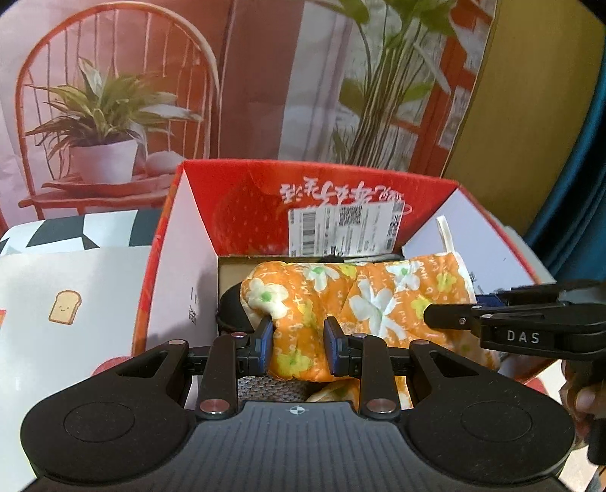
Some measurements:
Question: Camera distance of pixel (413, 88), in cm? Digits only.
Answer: 43.5

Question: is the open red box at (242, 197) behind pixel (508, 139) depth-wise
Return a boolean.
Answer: false

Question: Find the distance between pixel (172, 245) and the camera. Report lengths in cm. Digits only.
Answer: 17.2

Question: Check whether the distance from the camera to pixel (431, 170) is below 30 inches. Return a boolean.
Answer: true

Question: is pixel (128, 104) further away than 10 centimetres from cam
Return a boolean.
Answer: true

